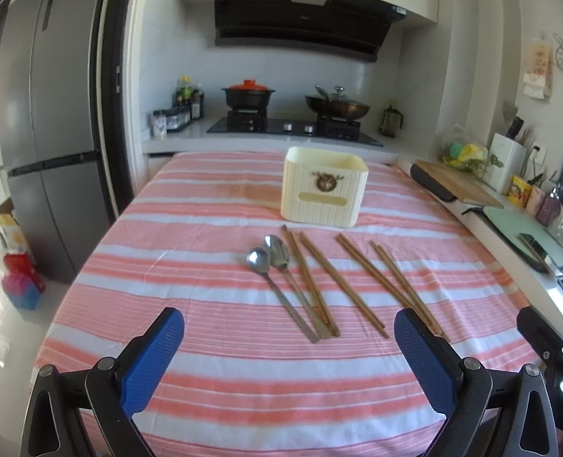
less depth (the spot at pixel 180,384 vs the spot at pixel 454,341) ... spot at pixel 180,384
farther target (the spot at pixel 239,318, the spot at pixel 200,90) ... spot at pixel 200,90
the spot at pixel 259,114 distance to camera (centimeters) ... 107.5
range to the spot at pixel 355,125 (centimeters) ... 109.0
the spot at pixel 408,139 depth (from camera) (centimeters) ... 117.6
